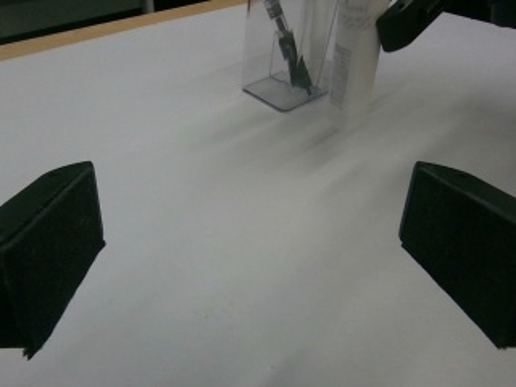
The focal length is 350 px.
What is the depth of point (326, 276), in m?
0.195
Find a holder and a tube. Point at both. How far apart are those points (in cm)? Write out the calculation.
Holder: at (284, 55), depth: about 29.2 cm
Tube: at (353, 65), depth: about 19.5 cm
Gap in the image plane: about 4.9 cm
Depth gap = 29.2 - 19.5 = 9.7 cm
Straight-line distance = sqrt(gap in the image plane^2 + depth gap^2) = sqrt(4.9^2 + 9.7^2) = 10.9 cm
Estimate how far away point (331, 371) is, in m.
0.158
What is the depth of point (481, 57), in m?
0.425
